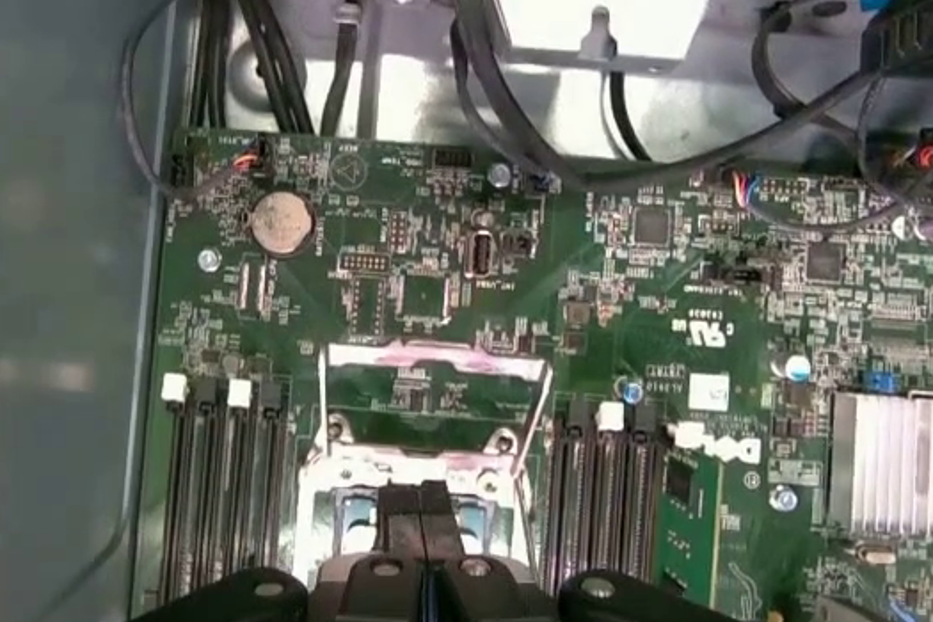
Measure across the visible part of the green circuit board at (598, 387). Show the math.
Actual size: about 24.2 cm
Endpoints: (155, 370), (903, 400)
Apparent size = sqrt((903 - 155)^2 + (400 - 370)^2) = 749 px
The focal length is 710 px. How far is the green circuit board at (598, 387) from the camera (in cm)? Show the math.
Depth = focal length * actual size / apparent size = 710 * 24.2 / 749 = 22.9 cm
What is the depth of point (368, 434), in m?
0.232
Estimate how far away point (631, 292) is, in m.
0.233
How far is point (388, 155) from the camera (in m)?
0.237
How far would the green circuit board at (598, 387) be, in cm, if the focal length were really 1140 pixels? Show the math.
Depth = focal length * actual size / apparent size = 1140 * 24.2 / 749 = 36.8 cm
